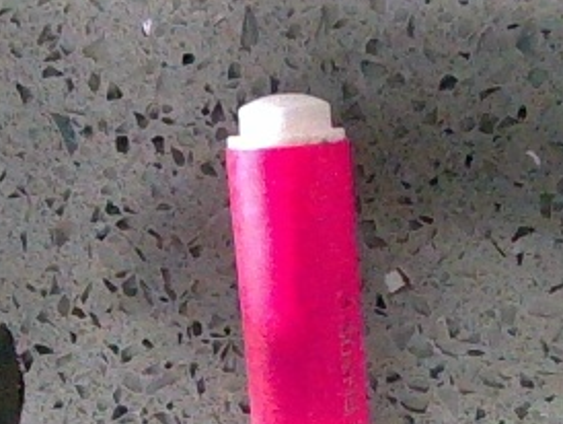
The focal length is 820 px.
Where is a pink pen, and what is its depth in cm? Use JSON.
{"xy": [288, 161], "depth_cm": 10.1}
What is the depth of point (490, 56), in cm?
10.8
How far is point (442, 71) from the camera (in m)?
0.110
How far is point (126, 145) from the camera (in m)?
0.119
